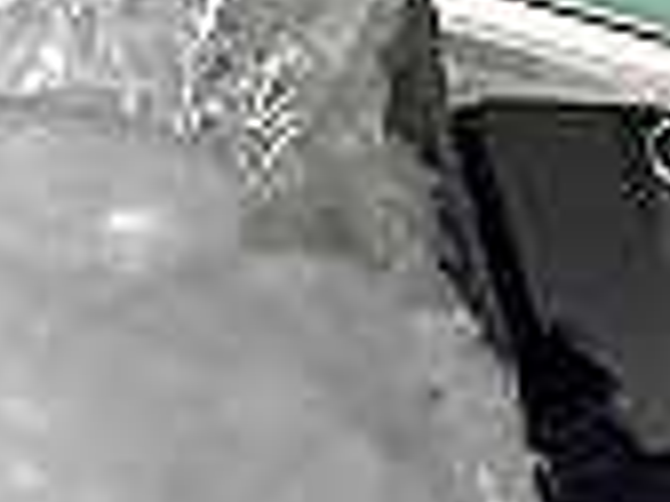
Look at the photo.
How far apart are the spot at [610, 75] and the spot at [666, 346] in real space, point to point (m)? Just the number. 0.542
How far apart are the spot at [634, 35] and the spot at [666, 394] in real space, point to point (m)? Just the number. 0.620
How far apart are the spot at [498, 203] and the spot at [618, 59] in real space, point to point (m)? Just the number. 0.561
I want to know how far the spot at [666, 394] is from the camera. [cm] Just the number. 58.5
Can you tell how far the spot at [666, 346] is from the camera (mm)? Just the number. 599
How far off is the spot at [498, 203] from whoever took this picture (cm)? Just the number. 58.1
